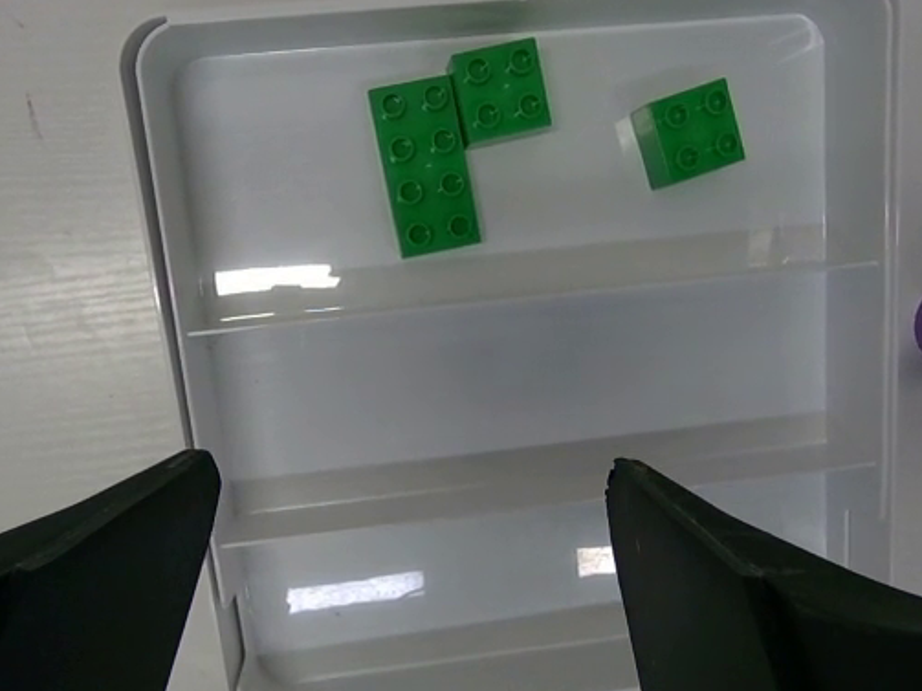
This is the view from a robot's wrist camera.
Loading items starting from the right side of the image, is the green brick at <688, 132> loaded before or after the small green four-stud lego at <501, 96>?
Before.
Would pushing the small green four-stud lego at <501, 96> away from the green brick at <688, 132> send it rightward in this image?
No.
